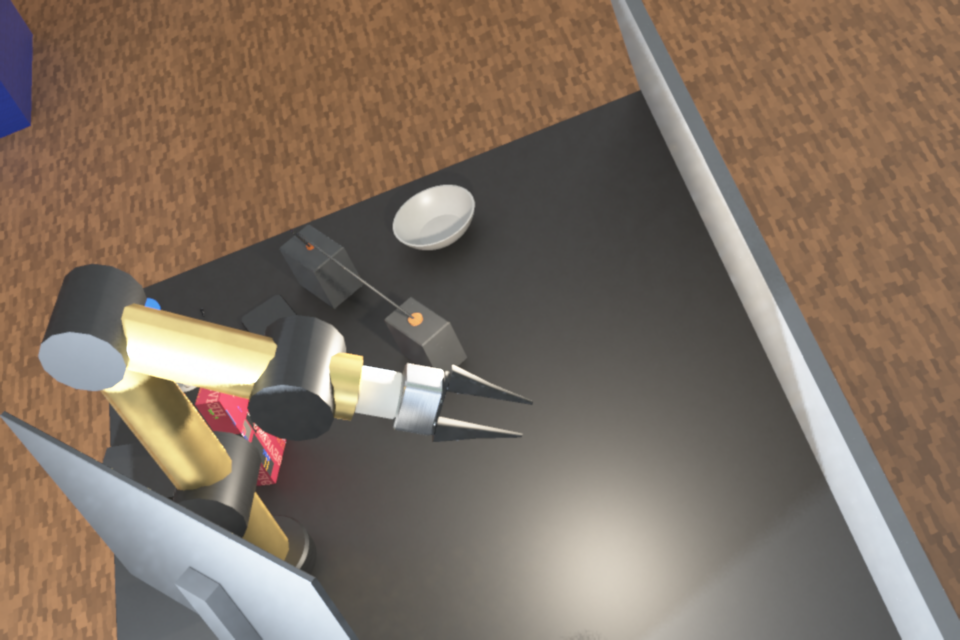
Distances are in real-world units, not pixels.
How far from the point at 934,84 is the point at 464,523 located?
2.109 meters

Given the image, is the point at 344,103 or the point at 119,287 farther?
the point at 344,103

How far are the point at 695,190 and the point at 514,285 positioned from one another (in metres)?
0.313

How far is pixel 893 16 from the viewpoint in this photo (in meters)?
4.004

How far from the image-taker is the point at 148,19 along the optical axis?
204.10 inches

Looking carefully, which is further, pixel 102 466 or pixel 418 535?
pixel 418 535

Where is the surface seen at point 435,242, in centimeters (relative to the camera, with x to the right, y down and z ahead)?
(-7.0, -12.2, 257.2)

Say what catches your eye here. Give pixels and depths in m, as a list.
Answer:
- bowl (434, 217): 2.613 m

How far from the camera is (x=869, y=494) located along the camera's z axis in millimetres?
1595

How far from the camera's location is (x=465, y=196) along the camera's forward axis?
8.473 ft

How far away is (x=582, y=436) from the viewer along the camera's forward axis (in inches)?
86.81

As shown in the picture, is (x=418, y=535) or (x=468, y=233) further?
(x=468, y=233)

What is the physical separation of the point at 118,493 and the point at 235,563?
0.192m

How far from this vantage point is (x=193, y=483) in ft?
6.678

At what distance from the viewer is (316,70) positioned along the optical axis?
467.3 cm

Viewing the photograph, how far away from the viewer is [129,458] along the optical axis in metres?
2.344

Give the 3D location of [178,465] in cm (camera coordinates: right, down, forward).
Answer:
(-37.1, 17.9, 201.0)

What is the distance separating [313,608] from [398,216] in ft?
3.396
